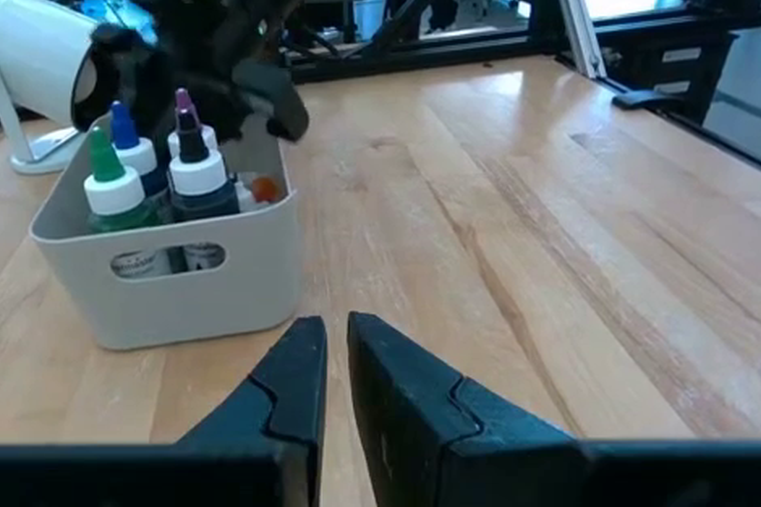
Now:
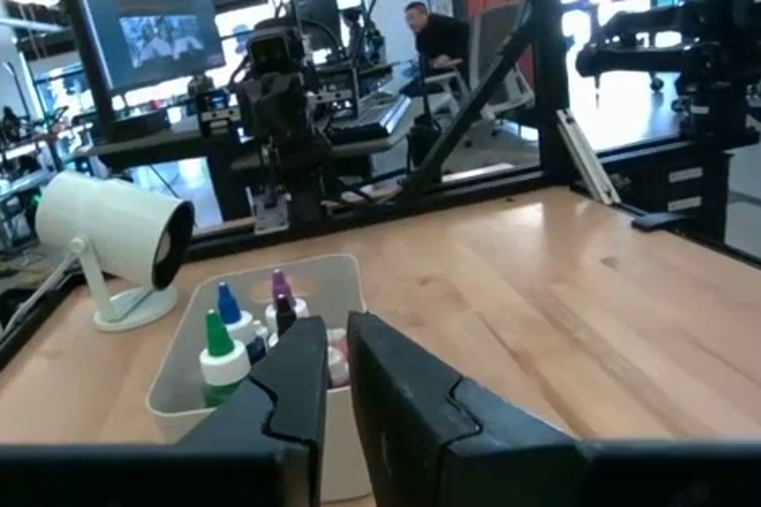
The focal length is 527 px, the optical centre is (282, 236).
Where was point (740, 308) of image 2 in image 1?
[706, 196]
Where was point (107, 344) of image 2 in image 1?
[24, 187]
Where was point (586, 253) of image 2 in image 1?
[558, 127]
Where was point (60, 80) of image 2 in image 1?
out of view
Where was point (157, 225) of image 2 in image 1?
[76, 53]
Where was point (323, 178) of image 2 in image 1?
[285, 23]
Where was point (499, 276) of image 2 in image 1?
[458, 144]
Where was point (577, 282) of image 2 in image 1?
[540, 157]
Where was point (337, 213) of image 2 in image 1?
[296, 63]
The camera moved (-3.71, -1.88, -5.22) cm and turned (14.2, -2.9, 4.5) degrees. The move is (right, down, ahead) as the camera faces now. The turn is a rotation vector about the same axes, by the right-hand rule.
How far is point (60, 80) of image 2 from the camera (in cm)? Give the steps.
Match in image 1: out of view, so can't triangulate
Depth by eye: about 481.8 cm
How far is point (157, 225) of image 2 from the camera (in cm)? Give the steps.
Match in image 1: (76, 53)
Lens distortion: small
With the camera's turn undone = (76, 53) rotated by (-14.2, 2.9, -4.5) degrees = (107, 207)
Parallax in x = 107 - 157 = -50 px
Pixels from centre = 107 - 282 = -175 px
Depth = (focal length * move right - pixels from centre * move ahead) / parallax = (527 * (-3.71) - (-175) * (-5.22)) / (-50) = (-1955.17 - 913.5) / (-50) = -2868.67 / (-50) = 57.4 cm
